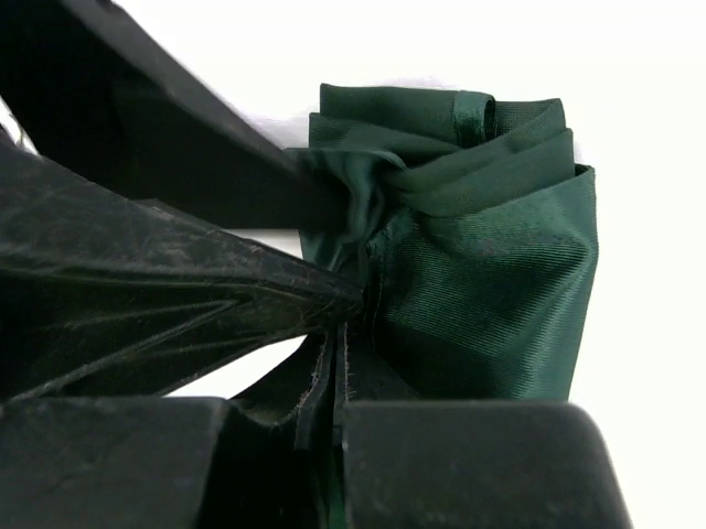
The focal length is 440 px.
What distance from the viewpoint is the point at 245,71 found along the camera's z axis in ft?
0.49

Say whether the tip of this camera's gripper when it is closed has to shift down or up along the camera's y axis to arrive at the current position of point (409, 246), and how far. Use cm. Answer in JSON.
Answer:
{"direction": "up", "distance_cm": 2.5}

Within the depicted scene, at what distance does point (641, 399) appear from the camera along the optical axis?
0.12m

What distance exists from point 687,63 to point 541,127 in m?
0.03

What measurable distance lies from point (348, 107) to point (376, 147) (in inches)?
0.68

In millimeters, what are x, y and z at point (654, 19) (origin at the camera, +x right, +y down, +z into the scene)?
(68, -56, 97)

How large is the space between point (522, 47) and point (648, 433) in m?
0.11

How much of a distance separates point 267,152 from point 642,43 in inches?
3.72

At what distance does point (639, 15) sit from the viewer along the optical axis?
9.8 cm

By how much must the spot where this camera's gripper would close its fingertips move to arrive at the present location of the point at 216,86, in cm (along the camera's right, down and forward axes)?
(-4.4, -8.4, 0.6)

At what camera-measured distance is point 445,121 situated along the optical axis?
0.12 metres

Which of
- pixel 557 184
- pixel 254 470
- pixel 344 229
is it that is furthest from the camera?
pixel 344 229

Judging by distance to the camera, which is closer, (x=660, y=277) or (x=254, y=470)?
(x=254, y=470)

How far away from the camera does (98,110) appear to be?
100 mm

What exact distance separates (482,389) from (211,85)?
0.448ft

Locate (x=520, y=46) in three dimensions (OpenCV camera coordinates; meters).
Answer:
(0.042, -0.056, 0.110)

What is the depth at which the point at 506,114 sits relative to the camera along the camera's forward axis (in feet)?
0.37

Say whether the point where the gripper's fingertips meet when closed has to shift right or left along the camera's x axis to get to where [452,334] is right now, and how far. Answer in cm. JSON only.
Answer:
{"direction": "right", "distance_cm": 3.1}

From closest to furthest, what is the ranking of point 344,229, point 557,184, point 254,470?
1. point 254,470
2. point 557,184
3. point 344,229

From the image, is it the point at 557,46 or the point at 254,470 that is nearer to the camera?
the point at 254,470

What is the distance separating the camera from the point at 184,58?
15.9 cm

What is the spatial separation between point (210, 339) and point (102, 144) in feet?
0.19

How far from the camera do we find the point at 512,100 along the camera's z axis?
4.48 inches

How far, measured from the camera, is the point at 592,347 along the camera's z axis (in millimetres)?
119

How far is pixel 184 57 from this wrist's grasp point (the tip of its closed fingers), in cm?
11.3

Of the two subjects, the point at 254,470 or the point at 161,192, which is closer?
the point at 254,470

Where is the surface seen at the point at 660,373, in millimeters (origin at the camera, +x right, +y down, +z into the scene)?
(80, 28, 113)
